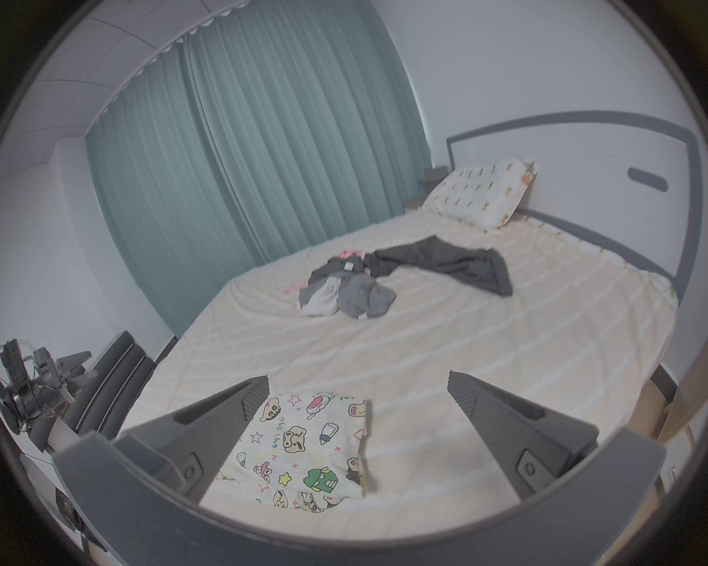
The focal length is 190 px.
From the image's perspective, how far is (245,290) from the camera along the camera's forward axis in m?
1.061

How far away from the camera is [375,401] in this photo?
1.025 ft

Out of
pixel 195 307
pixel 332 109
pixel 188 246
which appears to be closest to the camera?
pixel 332 109

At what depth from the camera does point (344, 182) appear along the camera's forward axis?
1456 millimetres

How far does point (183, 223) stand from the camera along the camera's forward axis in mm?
1339

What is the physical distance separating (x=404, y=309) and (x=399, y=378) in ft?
0.652

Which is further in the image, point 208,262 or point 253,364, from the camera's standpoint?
point 208,262

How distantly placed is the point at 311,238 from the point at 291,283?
82.1 cm

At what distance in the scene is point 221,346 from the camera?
0.625m

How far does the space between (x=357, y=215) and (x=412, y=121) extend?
3.160 feet

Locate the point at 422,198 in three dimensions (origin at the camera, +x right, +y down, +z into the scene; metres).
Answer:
(0.603, -0.743, 1.522)

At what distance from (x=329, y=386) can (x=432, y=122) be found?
1.820 meters

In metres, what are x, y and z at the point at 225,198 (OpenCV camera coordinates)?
(-1.078, -0.715, 1.336)

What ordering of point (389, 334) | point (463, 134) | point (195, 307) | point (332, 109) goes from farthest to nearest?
point (195, 307) > point (332, 109) > point (463, 134) > point (389, 334)

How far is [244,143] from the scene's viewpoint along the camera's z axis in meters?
1.167

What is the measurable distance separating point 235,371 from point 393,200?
66.22 inches

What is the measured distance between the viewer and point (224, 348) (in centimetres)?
60.8

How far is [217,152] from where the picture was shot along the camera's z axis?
1.150 meters

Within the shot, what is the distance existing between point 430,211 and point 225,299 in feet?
4.689

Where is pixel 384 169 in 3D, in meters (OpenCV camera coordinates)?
(0.263, -0.970, 1.466)

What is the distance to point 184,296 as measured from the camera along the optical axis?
1644 mm

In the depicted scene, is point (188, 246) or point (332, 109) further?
point (188, 246)
